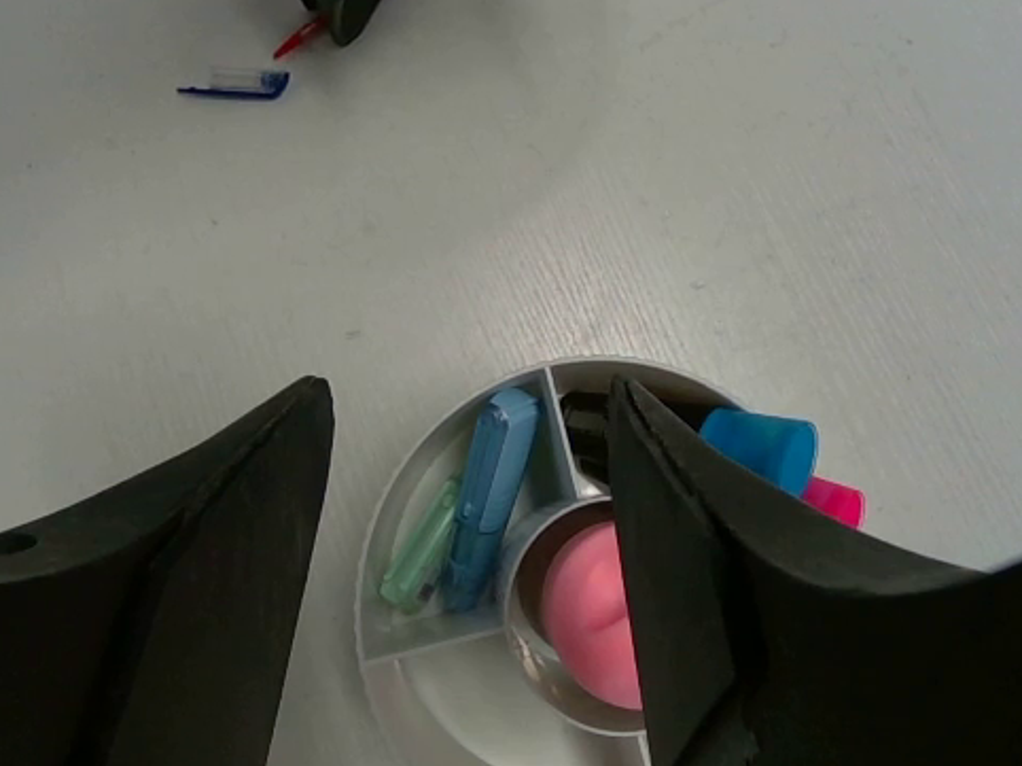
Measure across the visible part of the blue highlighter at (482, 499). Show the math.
Physical span ≈ 1.8 cm
Edge pixels: (460, 494), (512, 507)
Span in the image = √((512 − 460)² + (507 − 494)²) = 54 px
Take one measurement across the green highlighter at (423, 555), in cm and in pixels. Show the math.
Physical span ≈ 4.4 cm
Edge pixels: (398, 607), (459, 485)
Span in the image = √((459 − 398)² + (607 − 485)²) = 136 px
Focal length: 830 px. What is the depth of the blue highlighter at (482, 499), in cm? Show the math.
Distance from the camera = focal length × physical span / span in the image = 830 × 1.8 / 54 = 27.7 cm
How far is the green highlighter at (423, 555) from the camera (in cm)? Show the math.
Distance from the camera = focal length × physical span / span in the image = 830 × 4.4 / 136 = 26.9 cm
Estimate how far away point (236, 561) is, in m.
0.097
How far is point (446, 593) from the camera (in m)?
0.292
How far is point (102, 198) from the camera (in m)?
0.368
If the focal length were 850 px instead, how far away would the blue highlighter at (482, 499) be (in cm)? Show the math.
Distance from the camera = focal length × physical span / span in the image = 850 × 1.8 / 54 = 28.3 cm
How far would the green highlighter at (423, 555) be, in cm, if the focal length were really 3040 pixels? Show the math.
Distance from the camera = focal length × physical span / span in the image = 3040 × 4.4 / 136 = 98.4 cm
